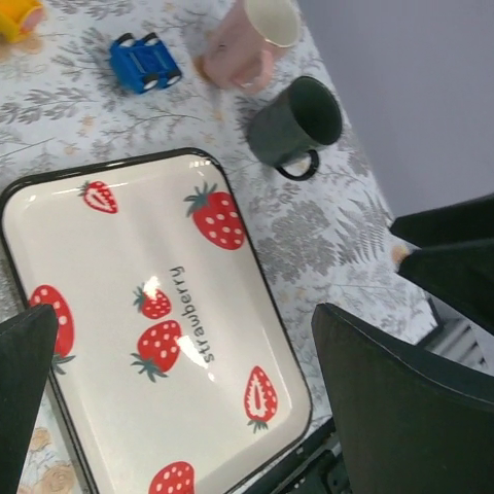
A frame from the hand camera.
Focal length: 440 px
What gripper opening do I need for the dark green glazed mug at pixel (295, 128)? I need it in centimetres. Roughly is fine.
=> approx. 9 centimetres
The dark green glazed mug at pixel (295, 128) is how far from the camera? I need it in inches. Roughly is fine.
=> approx. 20 inches
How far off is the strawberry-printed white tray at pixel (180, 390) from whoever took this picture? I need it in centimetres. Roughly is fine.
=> approx. 45 centimetres
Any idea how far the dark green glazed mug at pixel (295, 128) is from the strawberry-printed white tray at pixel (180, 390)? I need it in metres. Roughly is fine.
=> approx. 0.32 metres
